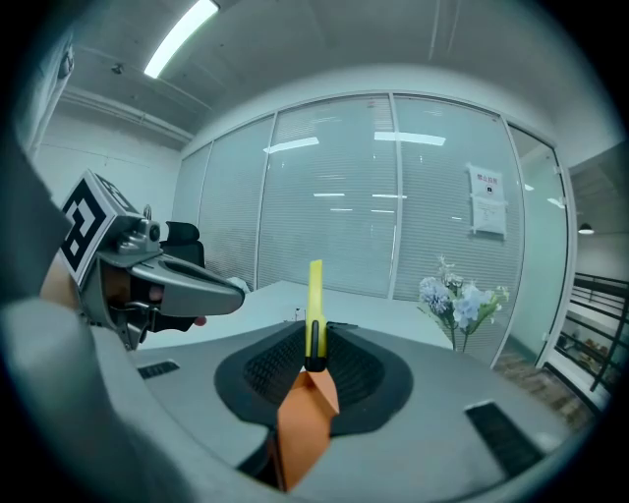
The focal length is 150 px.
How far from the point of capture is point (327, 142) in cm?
102.7

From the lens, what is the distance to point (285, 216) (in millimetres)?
1163

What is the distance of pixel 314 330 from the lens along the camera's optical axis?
10.7cm

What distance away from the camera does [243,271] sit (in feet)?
4.402

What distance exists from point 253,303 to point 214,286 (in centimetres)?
66.6

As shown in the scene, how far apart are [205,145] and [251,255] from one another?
1.969 metres

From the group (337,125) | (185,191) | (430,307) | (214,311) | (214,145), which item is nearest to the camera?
(214,311)

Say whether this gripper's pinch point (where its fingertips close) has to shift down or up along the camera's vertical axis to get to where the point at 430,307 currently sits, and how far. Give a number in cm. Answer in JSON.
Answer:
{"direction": "down", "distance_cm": 4.9}

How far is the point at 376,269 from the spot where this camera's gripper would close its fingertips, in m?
0.929

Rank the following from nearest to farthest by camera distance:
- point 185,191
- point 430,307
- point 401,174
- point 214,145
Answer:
point 430,307
point 401,174
point 214,145
point 185,191

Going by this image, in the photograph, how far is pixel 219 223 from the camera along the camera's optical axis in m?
1.461

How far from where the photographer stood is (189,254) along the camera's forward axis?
3.403ft

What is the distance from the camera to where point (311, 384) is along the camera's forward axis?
276 mm

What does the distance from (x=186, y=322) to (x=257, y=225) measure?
1.228 meters

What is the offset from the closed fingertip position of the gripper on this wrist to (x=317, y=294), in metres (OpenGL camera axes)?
(0.010, 0.014, -0.022)

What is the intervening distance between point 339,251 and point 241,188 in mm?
1152

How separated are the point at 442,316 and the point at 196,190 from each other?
260.7 centimetres

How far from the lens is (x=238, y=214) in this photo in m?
1.349

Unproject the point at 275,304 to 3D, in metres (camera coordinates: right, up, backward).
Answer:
(-0.202, -0.280, -0.725)

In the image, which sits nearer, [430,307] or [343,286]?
[430,307]

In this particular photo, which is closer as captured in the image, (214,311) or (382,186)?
(214,311)

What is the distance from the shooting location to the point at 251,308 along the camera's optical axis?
0.635m

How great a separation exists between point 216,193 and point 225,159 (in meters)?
0.422

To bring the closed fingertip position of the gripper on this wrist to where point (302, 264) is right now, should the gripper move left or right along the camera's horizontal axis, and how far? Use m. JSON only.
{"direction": "left", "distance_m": 0.090}

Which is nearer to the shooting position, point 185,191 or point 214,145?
point 214,145

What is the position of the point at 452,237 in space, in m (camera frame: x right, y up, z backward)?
(0.891, 0.081, -0.755)

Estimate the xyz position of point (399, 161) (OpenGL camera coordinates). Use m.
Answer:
(0.579, 0.605, -0.848)
